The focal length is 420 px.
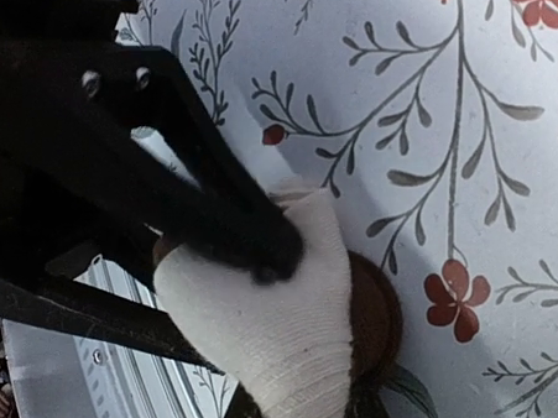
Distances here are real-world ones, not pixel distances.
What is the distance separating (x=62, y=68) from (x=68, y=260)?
0.06 m

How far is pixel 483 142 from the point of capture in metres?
0.09

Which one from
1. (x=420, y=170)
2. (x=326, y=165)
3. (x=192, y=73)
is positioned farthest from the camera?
(x=192, y=73)

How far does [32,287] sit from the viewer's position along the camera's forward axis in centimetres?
9.8

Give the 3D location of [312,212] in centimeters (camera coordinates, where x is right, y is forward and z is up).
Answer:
(0.9, 11.4, -0.1)

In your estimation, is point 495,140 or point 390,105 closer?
point 495,140

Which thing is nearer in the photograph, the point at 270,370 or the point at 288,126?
the point at 270,370

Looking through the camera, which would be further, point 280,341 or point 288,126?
point 288,126

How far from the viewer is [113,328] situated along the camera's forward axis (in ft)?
0.33

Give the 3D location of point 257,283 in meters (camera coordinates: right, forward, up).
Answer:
(-0.005, 0.092, -0.017)

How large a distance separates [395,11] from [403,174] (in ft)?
0.15

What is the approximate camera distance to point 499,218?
8.5cm

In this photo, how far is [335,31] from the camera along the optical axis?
119 millimetres

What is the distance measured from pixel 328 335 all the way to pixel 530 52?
0.08m

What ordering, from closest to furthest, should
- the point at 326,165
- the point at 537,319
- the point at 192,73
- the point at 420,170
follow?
the point at 537,319
the point at 420,170
the point at 326,165
the point at 192,73

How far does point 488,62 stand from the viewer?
0.09 meters

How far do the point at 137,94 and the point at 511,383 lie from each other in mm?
118

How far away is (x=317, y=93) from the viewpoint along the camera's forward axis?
0.406ft

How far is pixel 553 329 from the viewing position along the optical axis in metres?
0.07

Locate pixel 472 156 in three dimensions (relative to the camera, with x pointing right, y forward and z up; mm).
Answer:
(44, 90, 12)

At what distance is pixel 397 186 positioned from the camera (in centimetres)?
10.4

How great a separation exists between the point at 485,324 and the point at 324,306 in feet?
0.12

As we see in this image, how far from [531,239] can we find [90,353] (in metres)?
0.26
